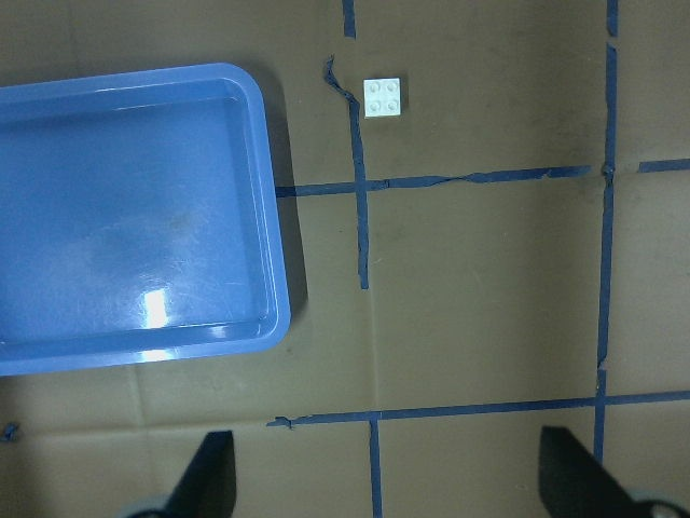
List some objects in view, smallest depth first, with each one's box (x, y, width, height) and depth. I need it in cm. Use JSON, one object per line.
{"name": "white lego brick", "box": [363, 78, 38, 40], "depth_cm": 44.8}
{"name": "blue plastic tray", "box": [0, 64, 290, 312], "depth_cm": 48.8}

